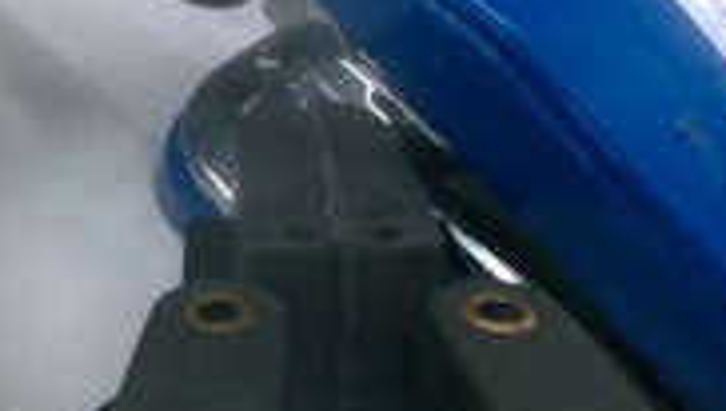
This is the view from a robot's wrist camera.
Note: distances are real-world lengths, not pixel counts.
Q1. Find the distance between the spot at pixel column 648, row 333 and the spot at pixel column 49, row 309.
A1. ~8.0 centimetres

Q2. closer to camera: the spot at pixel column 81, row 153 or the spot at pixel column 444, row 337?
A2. the spot at pixel column 444, row 337

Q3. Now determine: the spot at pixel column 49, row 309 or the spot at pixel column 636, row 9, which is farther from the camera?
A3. the spot at pixel column 49, row 309

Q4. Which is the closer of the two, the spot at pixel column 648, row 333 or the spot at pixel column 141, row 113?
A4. the spot at pixel column 648, row 333

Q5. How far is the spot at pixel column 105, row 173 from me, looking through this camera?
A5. ~13.5 centimetres

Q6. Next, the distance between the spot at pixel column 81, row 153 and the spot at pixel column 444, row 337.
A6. ~9.0 centimetres

